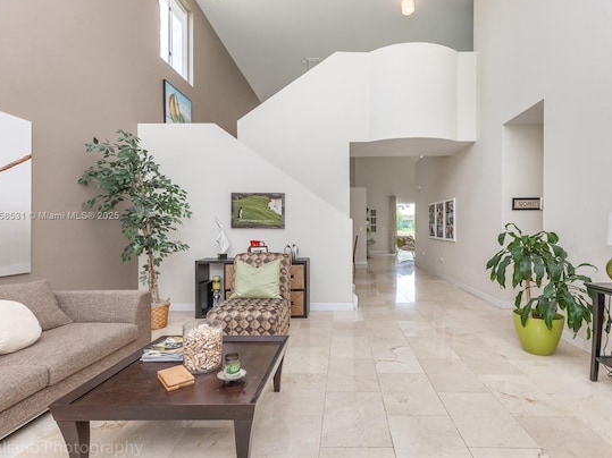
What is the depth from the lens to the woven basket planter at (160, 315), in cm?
431.6
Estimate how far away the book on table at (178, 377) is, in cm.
186.5
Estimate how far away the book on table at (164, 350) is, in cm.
227.0
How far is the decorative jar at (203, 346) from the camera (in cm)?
201.8
